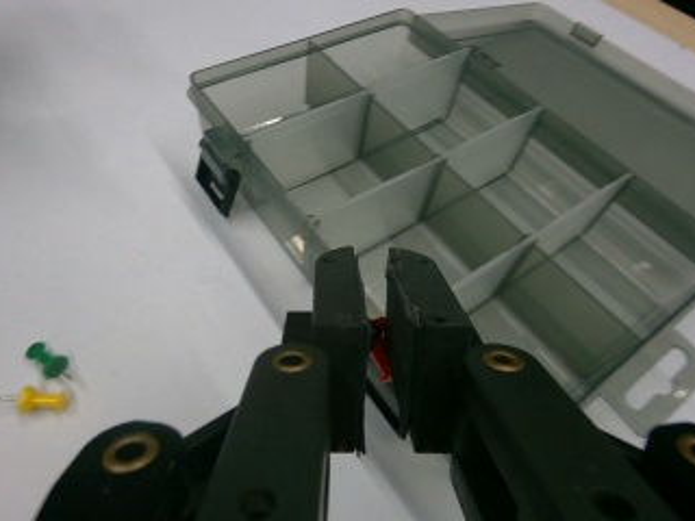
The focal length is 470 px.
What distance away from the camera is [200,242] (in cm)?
20.6

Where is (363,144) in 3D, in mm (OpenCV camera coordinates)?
(8, -57, 233)

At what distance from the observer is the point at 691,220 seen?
187mm

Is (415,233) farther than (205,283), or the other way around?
(415,233)

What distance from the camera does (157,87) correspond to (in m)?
0.262

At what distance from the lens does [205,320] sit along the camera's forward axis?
0.186m

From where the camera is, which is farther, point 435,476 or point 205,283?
point 205,283

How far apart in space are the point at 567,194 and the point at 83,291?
229mm

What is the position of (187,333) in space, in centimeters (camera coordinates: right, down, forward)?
(-6.2, 2.8, 18.2)

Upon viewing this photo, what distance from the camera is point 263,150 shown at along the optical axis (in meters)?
0.196

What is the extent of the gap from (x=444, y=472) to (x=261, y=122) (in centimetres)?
18.1

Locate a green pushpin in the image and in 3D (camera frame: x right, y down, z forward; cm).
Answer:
(44, 359), at (-10.9, 3.5, 16.5)

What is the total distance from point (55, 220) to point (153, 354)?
0.083 metres

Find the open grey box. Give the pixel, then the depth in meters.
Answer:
(481,163), 0.219 meters

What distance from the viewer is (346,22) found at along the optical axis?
32.1 centimetres

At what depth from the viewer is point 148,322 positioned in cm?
18.3

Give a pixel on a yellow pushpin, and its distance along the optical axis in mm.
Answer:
[35,400], 157 mm

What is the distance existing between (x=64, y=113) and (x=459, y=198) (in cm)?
20.7

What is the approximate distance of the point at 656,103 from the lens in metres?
0.294

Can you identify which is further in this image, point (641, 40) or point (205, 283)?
point (641, 40)
